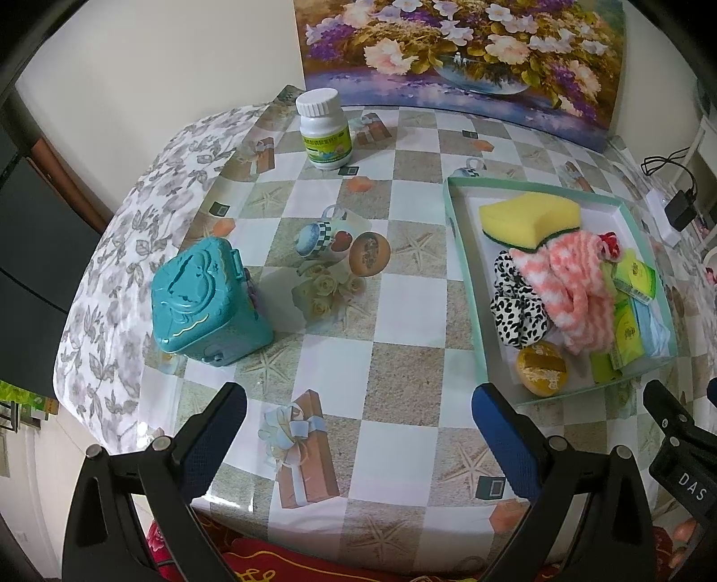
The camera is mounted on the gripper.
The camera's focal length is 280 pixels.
The photo places the teal tray seen at [462, 251] at a depth of 0.229 metres.
Looking through the camera, the yellow sponge seen at [529, 215] is about 0.200 metres away.
The distance between the lens and the white pill bottle seen at [325, 130] is 0.267 metres.
Of the point at [357, 151] and the point at [272, 454], the more distant from the viewpoint is the point at [357, 151].
The pink-and-white cloth seen at [569, 287] sits 0.179 metres from the camera.
The depth at the point at [393, 329] is 0.236 metres.
Of the pair the point at [313, 113] and the orange puff seen at [540, 367], the one farther out is the point at [313, 113].
